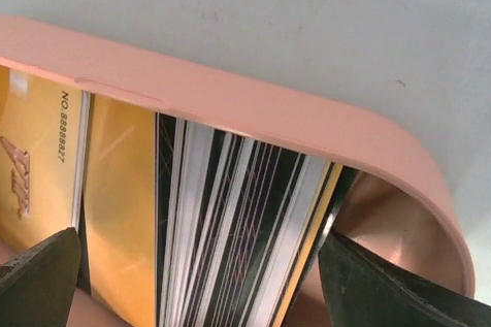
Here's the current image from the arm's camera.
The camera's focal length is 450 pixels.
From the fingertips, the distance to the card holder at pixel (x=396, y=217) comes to 6.5 cm.
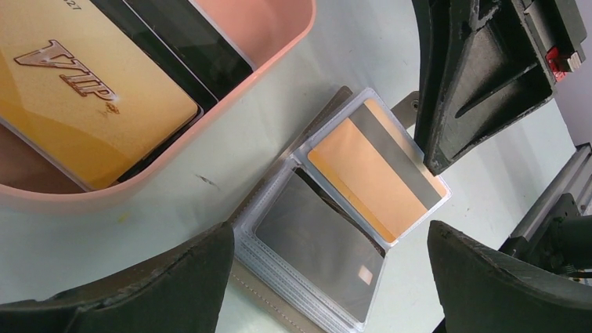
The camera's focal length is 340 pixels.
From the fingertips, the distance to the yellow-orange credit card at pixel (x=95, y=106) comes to 10.4 cm.
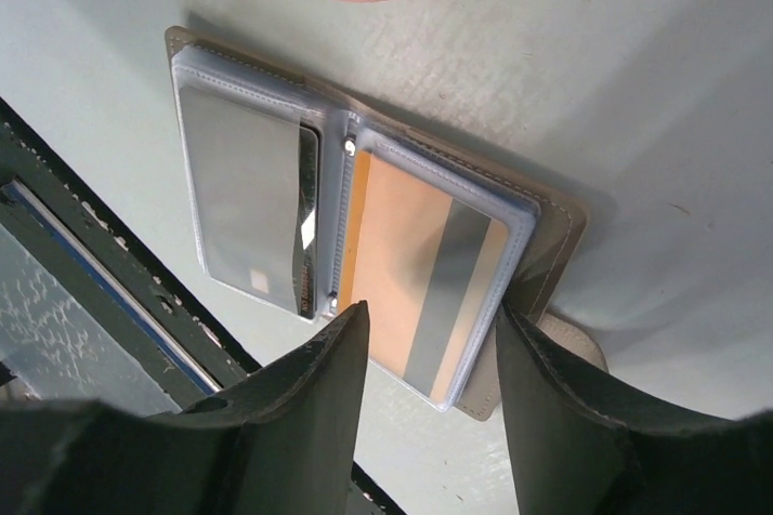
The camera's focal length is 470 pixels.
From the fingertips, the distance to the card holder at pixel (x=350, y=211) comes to 4.3 cm.
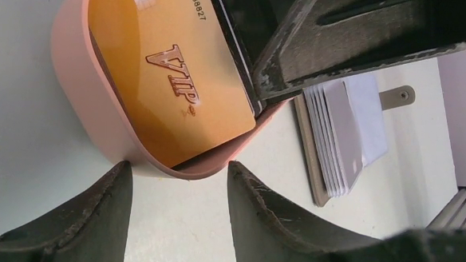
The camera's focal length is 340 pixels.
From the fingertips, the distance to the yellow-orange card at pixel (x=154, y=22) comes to 6.5 cm.
